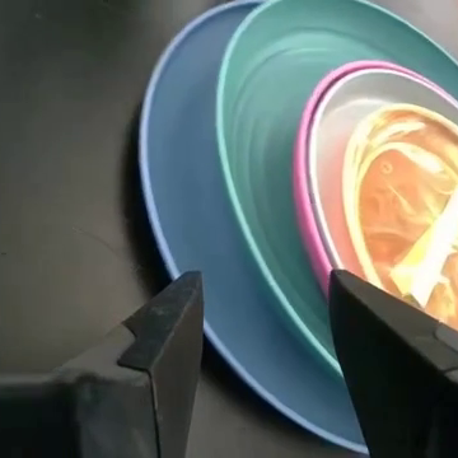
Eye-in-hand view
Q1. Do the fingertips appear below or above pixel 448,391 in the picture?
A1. Above.

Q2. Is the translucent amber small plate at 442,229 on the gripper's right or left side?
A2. Right.

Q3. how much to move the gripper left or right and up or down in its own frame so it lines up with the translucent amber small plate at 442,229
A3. 108 mm right; 24 mm down.

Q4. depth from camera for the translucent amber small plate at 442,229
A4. 222 mm.

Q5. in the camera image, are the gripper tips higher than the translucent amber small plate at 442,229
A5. No.

